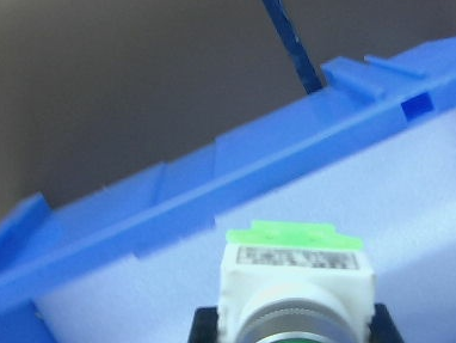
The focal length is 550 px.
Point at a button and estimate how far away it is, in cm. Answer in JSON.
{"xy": [295, 323], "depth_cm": 13.0}
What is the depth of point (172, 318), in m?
0.319
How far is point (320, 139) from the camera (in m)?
0.191
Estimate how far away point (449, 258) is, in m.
0.320
